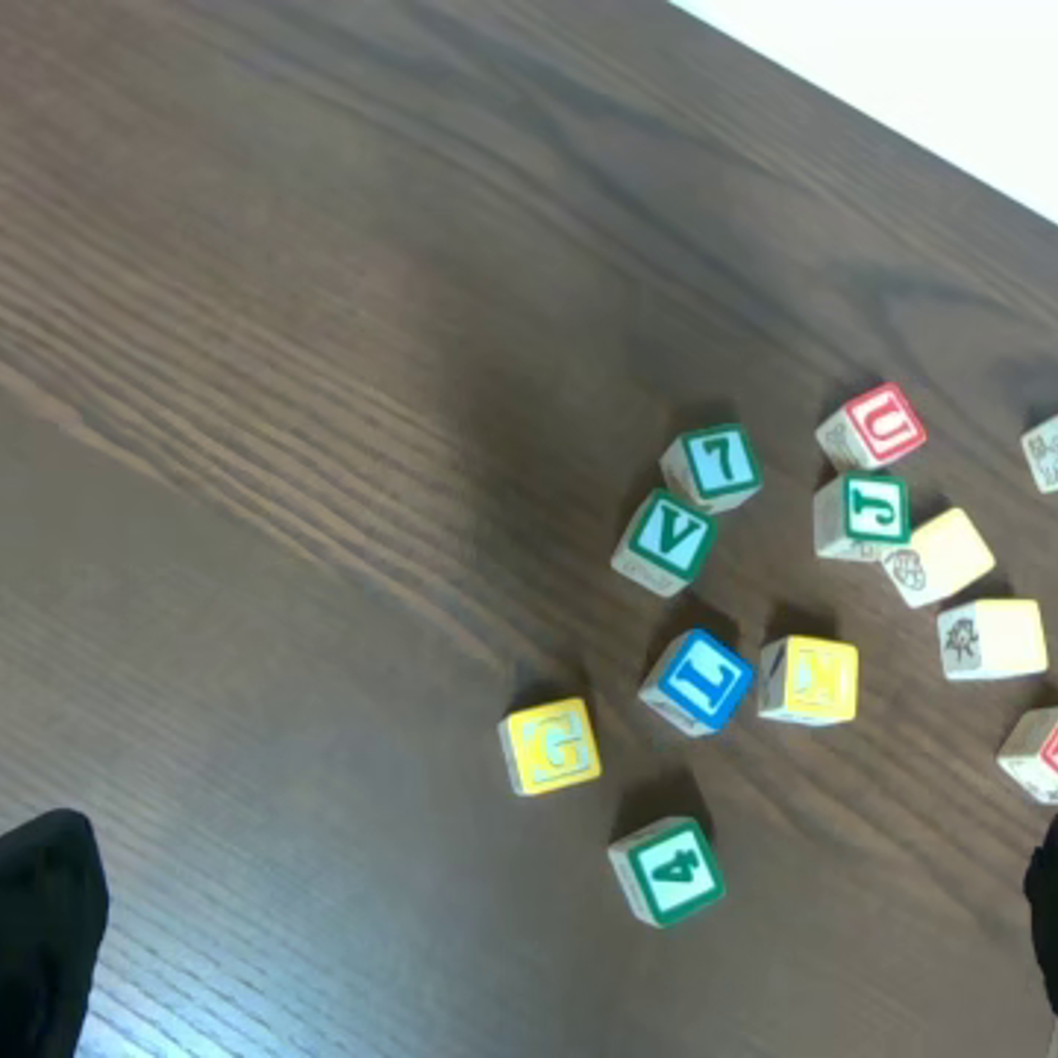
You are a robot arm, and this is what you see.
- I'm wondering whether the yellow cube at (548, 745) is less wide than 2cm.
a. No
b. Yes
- a.
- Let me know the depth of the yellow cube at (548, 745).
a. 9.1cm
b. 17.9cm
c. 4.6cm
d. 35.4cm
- d.
